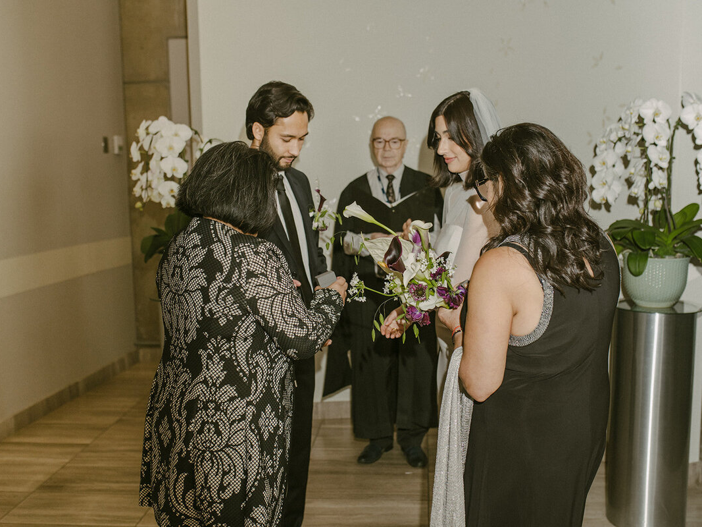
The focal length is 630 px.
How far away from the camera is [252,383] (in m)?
1.70

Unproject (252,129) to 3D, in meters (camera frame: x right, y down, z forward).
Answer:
(-0.39, -0.54, 2.52)

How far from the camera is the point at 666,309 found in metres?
2.70

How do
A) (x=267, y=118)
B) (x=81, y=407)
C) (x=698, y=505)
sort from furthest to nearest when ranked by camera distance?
(x=81, y=407)
(x=698, y=505)
(x=267, y=118)

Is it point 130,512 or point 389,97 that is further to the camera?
point 389,97

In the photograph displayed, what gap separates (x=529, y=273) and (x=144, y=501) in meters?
1.31

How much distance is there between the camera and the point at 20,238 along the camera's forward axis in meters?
4.05

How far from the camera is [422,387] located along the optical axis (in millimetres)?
3480

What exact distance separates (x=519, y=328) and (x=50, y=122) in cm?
394

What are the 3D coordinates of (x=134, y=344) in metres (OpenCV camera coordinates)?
(-1.92, 0.72, 5.59)

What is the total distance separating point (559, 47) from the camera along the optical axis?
3424 mm

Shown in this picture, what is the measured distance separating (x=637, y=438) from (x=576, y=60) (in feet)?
6.57

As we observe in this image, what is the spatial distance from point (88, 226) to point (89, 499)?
2.43 m

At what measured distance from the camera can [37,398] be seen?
4.20 m

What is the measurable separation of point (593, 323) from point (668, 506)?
1673 millimetres

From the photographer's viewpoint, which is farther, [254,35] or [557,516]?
[254,35]

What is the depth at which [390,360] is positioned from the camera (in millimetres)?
3558

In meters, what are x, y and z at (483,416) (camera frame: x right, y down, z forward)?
(0.35, 0.40, 1.64)

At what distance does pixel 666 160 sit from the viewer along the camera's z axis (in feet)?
9.06

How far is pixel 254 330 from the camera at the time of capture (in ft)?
5.55

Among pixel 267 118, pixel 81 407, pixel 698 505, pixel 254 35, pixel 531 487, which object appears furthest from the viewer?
pixel 81 407

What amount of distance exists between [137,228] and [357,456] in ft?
10.2

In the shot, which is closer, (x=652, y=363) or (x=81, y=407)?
(x=652, y=363)
